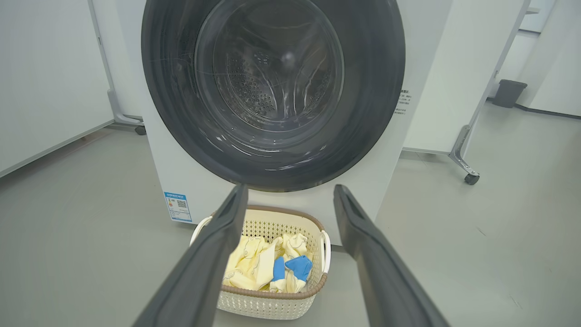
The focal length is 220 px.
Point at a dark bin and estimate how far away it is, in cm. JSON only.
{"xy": [509, 93], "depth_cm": 273.7}
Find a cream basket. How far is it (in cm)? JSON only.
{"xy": [272, 309], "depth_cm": 42.7}
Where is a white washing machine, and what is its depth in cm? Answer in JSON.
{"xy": [427, 59], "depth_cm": 37.7}
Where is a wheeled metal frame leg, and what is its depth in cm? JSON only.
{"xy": [470, 175], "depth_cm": 101.2}
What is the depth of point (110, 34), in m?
1.029
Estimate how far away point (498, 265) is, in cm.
63.6
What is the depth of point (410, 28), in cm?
36.0
